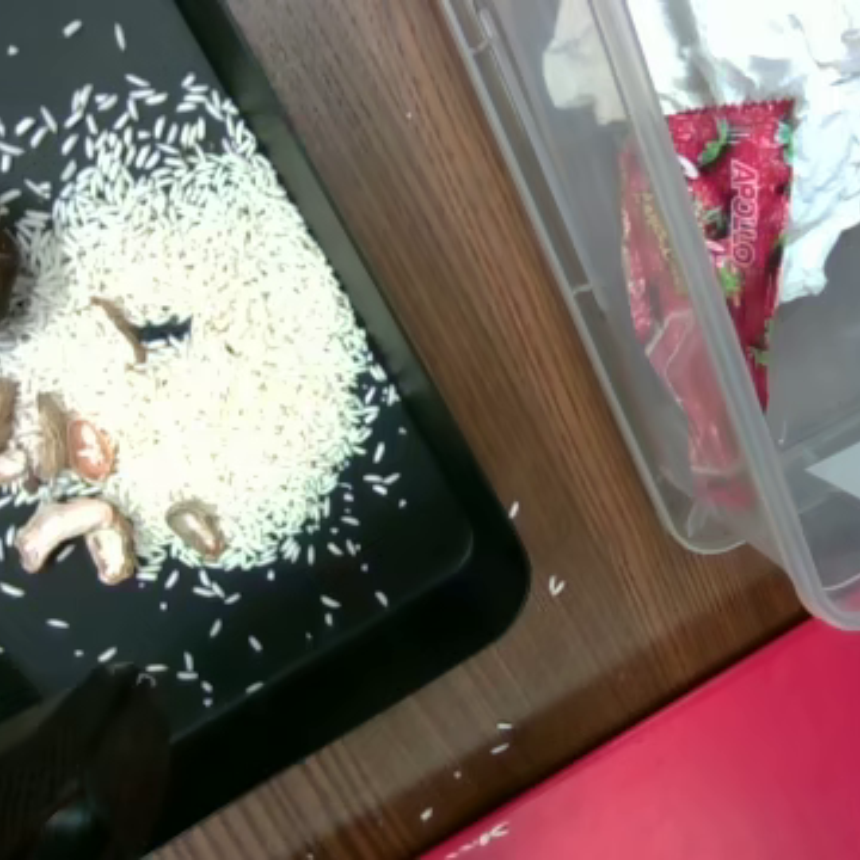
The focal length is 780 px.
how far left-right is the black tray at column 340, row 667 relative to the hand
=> 7.0 centimeters left to line up with the black tray at column 340, row 667.
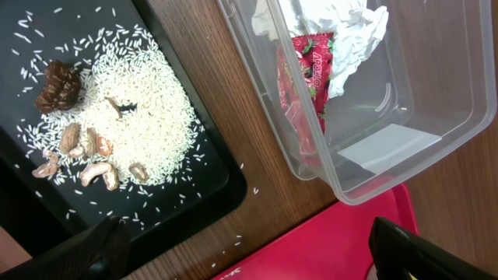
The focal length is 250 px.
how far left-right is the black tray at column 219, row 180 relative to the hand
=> 3.4 centimeters left to line up with the black tray at column 219, row 180.
